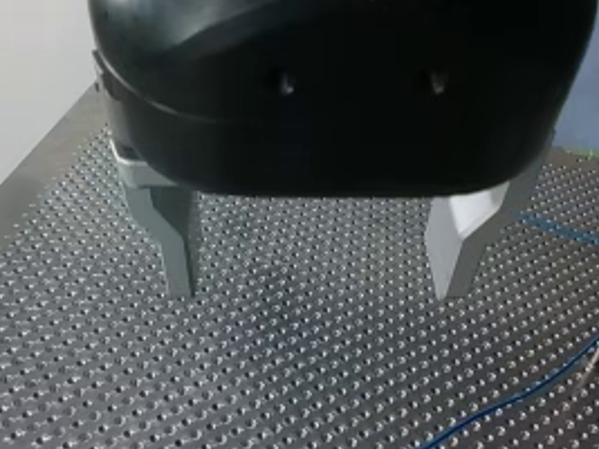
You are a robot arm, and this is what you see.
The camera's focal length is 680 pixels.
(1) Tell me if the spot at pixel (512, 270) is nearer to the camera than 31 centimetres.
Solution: nope
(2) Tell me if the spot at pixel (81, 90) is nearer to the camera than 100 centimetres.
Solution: nope
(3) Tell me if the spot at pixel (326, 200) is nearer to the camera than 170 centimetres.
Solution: yep
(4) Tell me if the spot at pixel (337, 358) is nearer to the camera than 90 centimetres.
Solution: yep
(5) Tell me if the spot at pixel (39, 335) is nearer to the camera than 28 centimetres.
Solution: nope
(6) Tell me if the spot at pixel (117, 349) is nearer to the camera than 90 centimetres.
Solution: yep
